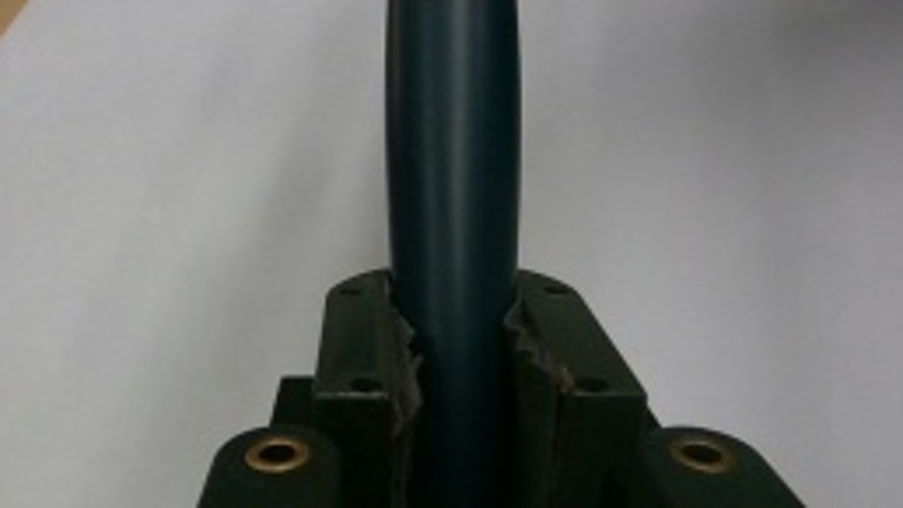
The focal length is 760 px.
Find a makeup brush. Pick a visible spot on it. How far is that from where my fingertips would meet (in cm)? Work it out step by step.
Where the fingertips would meet: pixel (439, 362), depth ≈ 11.4 cm
Makeup brush: pixel (456, 155), depth ≈ 9.0 cm
Forward = object depth - fingertip depth = 9.0 - 11.4 = -2.4 cm
Right of the fingertips ≈ 0.0 cm
Down from the fingertips ≈ -2.6 cm
Distance = √(forward² + right² + down²) = √((-2.4)² + 0.0² + (-2.6)²) = 3.5 cm
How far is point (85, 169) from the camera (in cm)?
35.2
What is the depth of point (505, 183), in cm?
9.3
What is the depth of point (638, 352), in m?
0.220
